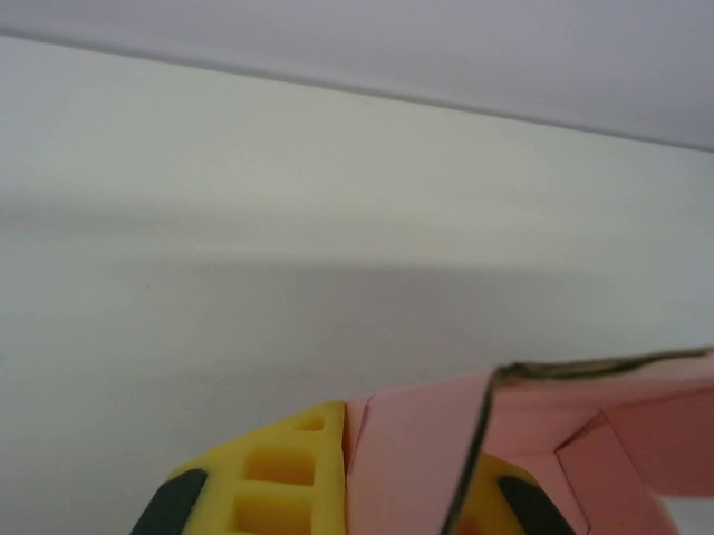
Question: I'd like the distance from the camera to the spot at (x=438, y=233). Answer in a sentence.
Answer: Looking through the camera, the spot at (x=438, y=233) is about 31 centimeters away.

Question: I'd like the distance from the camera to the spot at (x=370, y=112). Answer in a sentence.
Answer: Looking through the camera, the spot at (x=370, y=112) is about 38 centimeters away.

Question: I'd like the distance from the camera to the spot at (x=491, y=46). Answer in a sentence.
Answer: Looking through the camera, the spot at (x=491, y=46) is about 42 centimeters away.

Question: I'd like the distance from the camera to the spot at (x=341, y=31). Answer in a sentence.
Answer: Looking through the camera, the spot at (x=341, y=31) is about 39 centimeters away.

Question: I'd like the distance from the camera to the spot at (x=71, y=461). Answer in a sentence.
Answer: Looking through the camera, the spot at (x=71, y=461) is about 16 centimeters away.

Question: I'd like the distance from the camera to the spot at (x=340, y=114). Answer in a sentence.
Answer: Looking through the camera, the spot at (x=340, y=114) is about 37 centimeters away.

